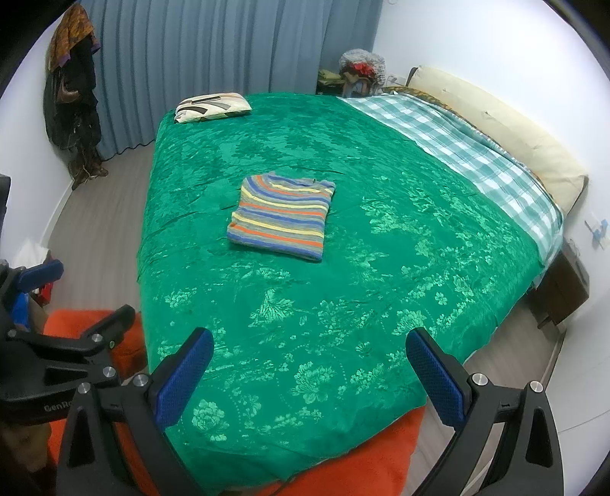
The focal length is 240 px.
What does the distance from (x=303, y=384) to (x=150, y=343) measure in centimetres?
25.6

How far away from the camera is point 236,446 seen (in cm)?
21.9

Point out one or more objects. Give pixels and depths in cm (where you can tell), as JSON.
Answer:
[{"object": "green floral bedspread", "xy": [381, 267], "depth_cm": 45.7}, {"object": "striped sweater", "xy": [282, 217], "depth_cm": 49.5}, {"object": "patterned pillow", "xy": [211, 107], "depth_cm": 91.6}, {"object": "cream bolster", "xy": [495, 126]}]

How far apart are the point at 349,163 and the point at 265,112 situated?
63.6 cm

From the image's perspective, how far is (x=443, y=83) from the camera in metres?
1.243

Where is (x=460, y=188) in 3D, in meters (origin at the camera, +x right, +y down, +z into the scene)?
(0.631, -0.301, 0.796)

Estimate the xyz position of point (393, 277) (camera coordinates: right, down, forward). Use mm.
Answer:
(167, 31, 441)

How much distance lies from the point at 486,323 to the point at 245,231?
549 mm

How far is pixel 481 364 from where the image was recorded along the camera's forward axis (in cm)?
78.5

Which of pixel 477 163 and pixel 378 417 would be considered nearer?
pixel 378 417

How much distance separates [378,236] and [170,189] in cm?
55.4

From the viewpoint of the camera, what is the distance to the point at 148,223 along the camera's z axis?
0.470 meters

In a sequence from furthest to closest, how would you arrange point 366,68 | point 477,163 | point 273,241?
point 366,68
point 477,163
point 273,241

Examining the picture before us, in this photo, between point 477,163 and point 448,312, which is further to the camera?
point 477,163

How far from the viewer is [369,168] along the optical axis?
73.2 centimetres

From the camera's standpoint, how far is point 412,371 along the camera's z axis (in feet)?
1.036

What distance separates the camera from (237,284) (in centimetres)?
39.7

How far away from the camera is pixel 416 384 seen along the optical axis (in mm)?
307
